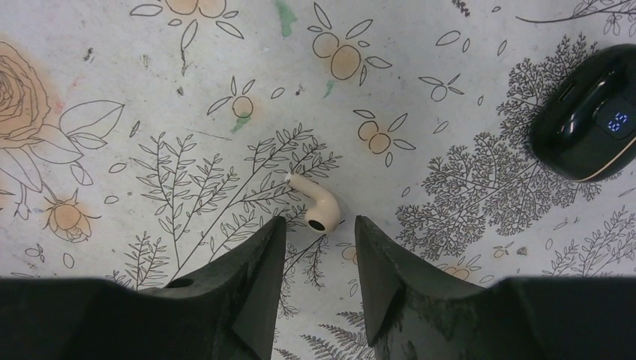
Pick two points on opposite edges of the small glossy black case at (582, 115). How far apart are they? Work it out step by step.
Actual span ≈ 4.8 cm
Opposite edges: (582, 63), (582, 181)
Span in pixels = 181 - 63 = 118 px
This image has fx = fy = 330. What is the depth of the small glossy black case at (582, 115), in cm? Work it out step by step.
Distance from the camera = focal length * actual span / span in pixels = 330 * 4.8 / 118 = 13.4 cm
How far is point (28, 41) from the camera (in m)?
0.108
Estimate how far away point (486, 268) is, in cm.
18.1
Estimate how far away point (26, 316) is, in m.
0.031
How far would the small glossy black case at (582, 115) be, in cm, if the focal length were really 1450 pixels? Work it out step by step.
Distance from the camera = focal length * actual span / span in pixels = 1450 * 4.8 / 118 = 59.0 cm
